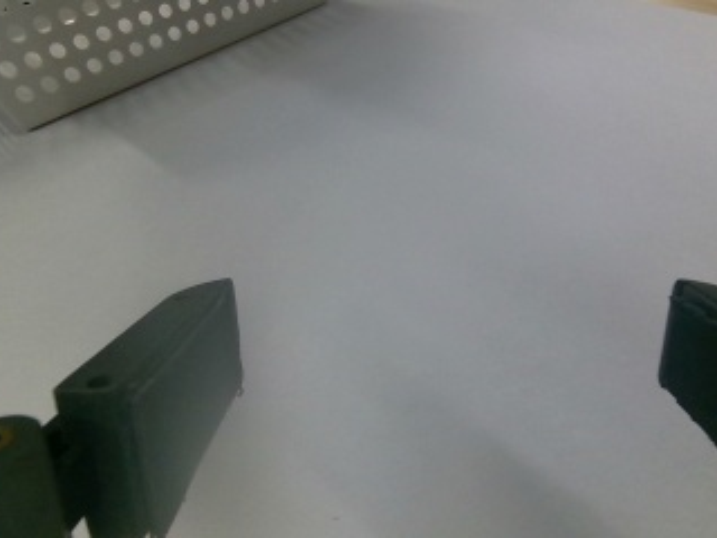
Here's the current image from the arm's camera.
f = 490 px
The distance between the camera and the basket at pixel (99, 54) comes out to 335 mm.
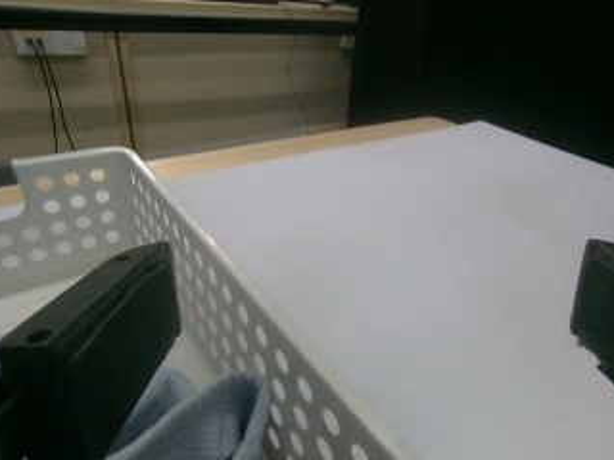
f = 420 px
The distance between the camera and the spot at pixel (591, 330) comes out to 79 mm.
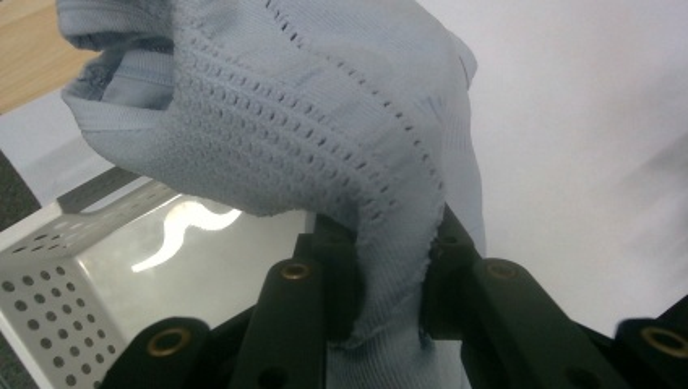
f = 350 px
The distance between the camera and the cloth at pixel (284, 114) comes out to 78 mm.
